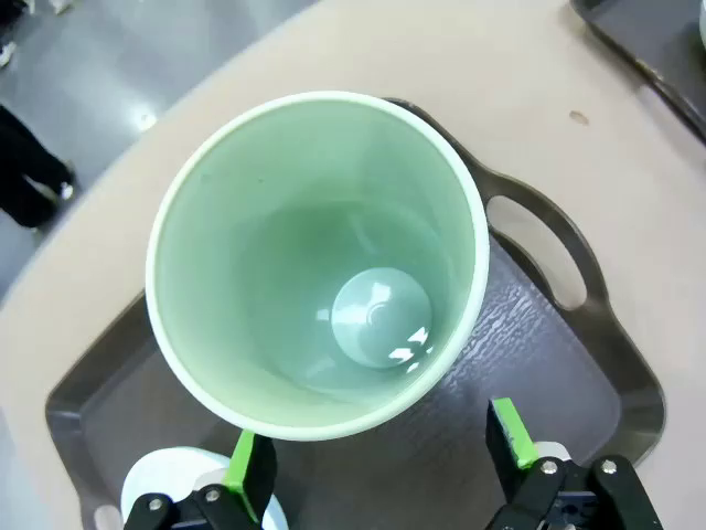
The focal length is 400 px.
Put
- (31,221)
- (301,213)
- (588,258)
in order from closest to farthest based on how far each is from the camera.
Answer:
1. (301,213)
2. (588,258)
3. (31,221)

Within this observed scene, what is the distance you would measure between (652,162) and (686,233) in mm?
64

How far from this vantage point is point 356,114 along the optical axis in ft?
0.319

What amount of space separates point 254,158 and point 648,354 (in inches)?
11.13

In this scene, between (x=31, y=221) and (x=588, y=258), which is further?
(x=31, y=221)

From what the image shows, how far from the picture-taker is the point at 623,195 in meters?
0.247

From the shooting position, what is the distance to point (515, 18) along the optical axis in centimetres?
28.3

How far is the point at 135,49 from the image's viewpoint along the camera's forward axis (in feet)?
5.210

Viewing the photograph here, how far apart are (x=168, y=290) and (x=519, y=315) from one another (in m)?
0.204

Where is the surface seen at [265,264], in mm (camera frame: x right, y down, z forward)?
(-29, -3, 143)

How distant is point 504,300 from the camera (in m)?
0.234

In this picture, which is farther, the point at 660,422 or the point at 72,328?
the point at 72,328

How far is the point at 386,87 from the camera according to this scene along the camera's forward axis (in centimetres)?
27.5

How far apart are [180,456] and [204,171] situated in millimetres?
159

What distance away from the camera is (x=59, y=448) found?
0.232 m

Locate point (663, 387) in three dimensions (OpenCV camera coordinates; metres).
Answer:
(0.232, 0.083, 0.219)

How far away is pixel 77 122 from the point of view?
5.043 feet
